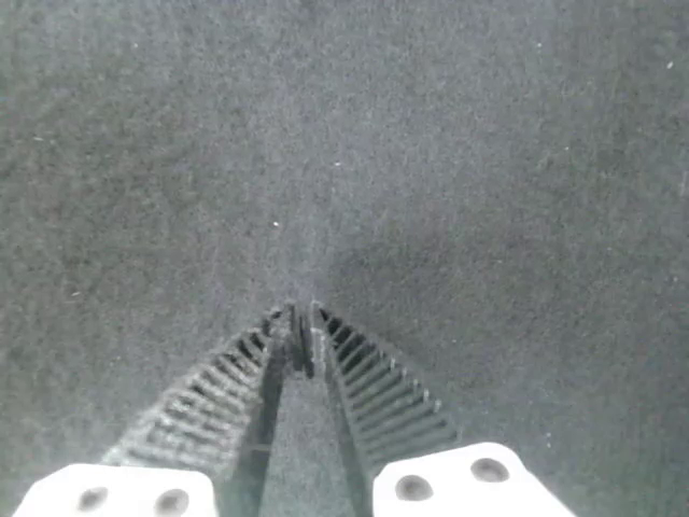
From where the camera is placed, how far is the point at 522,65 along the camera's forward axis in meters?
0.14

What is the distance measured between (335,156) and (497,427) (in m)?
0.09

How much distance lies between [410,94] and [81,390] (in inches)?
5.07

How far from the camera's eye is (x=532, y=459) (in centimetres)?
14.6

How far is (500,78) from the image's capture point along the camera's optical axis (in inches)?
5.35

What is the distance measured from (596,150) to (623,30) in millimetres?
33

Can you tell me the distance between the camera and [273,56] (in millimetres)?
136

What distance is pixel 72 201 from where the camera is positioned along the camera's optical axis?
14.1cm

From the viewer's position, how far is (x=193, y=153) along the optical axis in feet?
0.46

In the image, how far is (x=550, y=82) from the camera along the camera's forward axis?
0.14 metres

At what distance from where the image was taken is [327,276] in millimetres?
142

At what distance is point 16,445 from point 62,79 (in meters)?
0.11

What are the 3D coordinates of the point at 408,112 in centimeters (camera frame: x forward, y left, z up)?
(13.7, -2.0, 3.9)

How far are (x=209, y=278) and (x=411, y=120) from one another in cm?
7.3

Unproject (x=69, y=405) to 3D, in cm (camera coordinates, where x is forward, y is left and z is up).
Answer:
(14.6, 8.0, -4.5)

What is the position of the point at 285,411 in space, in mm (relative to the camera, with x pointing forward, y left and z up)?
(144, 15, -47)

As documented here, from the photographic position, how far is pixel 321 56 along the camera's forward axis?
13.6cm

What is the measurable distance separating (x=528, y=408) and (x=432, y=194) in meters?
0.07
